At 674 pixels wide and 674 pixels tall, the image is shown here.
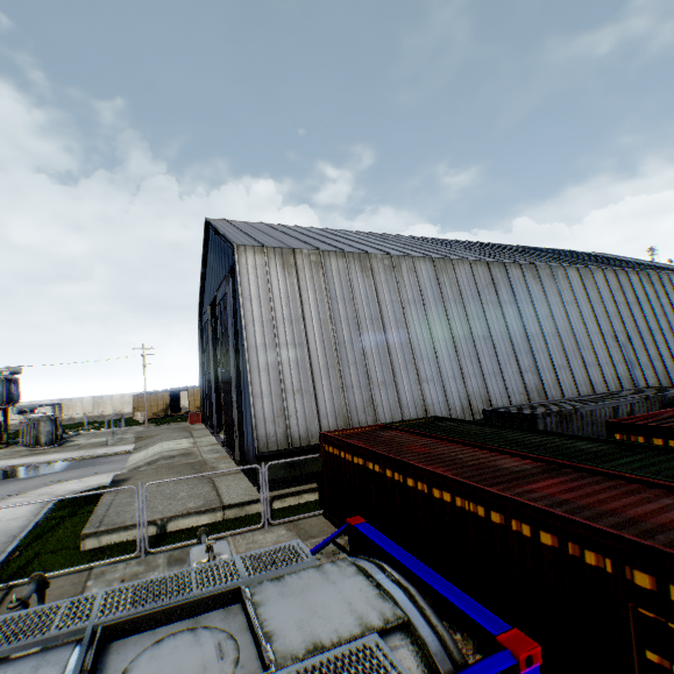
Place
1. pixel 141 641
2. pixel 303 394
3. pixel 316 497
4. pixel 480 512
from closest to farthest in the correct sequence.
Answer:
pixel 141 641 → pixel 480 512 → pixel 316 497 → pixel 303 394

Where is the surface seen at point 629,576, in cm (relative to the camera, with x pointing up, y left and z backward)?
(-288, -349, -450)

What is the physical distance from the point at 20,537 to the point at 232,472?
320 inches

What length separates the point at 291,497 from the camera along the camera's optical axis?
47.4ft

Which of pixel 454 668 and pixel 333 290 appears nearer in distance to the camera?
pixel 454 668

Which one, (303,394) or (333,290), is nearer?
(303,394)

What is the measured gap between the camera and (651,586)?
4300mm

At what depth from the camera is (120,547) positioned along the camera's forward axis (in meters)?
11.4

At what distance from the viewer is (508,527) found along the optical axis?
6.02m

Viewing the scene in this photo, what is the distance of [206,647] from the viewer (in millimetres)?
3231

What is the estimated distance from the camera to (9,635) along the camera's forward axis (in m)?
3.30

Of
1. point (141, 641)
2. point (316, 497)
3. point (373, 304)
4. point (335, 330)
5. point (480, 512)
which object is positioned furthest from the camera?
point (373, 304)

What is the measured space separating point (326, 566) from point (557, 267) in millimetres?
28723

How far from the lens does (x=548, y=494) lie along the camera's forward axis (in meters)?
6.33

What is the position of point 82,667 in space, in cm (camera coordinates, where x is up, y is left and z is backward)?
(-270, 208, -288)

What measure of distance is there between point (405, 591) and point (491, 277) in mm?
23026

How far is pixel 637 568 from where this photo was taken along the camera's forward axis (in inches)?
173

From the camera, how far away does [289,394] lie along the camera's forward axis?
53.3ft

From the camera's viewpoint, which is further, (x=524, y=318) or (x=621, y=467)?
(x=524, y=318)

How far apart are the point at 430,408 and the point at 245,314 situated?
10228mm

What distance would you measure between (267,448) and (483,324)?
14.7 m

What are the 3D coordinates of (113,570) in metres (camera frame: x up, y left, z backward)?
(-6.59, 6.30, -10.06)

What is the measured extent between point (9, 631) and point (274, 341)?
13690 mm
